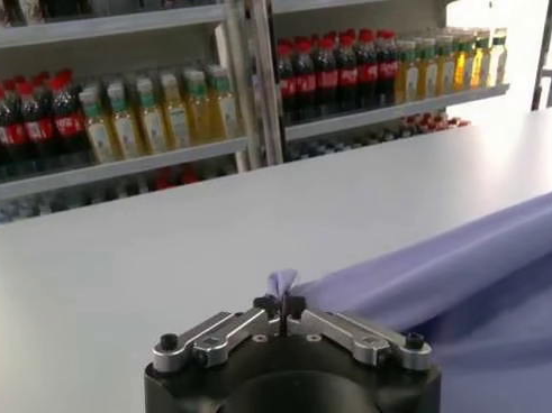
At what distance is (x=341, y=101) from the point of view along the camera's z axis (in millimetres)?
1186

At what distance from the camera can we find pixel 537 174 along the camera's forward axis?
0.470 metres

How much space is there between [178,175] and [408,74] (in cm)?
80.8

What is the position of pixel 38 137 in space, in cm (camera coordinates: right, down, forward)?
(-60.7, -17.7, 91.4)

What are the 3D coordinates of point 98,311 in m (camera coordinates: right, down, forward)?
(-0.152, 0.090, 0.306)

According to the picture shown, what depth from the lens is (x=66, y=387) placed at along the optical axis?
23.7cm

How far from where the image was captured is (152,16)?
915mm

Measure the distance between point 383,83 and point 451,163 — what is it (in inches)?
29.85

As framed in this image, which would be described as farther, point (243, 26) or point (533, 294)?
point (243, 26)

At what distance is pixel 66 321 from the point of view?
0.296 metres

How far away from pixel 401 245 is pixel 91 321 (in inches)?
11.16

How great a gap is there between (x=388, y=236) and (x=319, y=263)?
0.264ft

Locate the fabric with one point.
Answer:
(481, 271)

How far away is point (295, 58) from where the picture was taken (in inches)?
43.13

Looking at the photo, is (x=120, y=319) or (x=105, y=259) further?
(x=105, y=259)

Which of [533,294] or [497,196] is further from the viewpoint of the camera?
[497,196]

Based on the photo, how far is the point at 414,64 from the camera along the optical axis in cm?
120.9

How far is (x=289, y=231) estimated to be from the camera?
1.307ft
